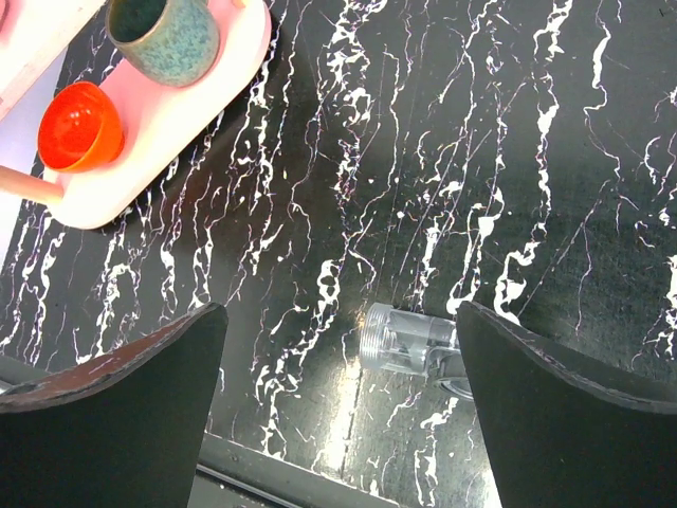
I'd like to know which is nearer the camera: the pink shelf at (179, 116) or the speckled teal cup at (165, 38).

speckled teal cup

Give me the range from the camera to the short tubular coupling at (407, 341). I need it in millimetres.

336

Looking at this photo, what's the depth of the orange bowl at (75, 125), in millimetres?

507

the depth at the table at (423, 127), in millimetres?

410

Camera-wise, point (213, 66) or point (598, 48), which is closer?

point (598, 48)

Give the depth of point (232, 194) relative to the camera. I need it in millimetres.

482

